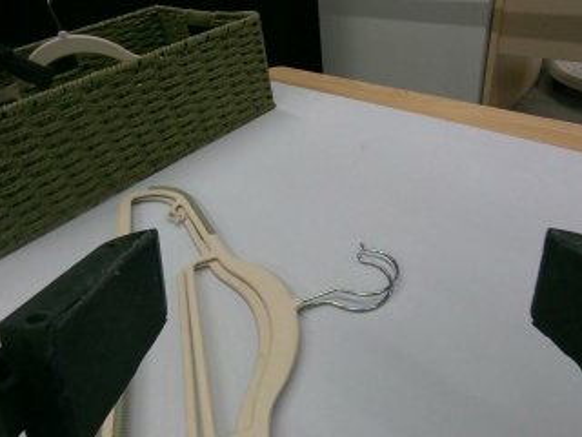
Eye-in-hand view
Need to know the nearer one: pixel 255,412 or pixel 19,210.
a: pixel 255,412
b: pixel 19,210
a
Need to know the nearer one: pixel 499,95 or pixel 424,376.
a: pixel 499,95
b: pixel 424,376
b
Need to know the nearer one: pixel 280,390 or pixel 530,264.
a: pixel 530,264
b: pixel 280,390
b
Estimate the camera's range to pixel 88,406.
a: 66 mm
b: 118 mm
a
How far apart, point to point, are pixel 499,95 and pixel 88,406?
a: 1709 mm
b: 2716 mm
a
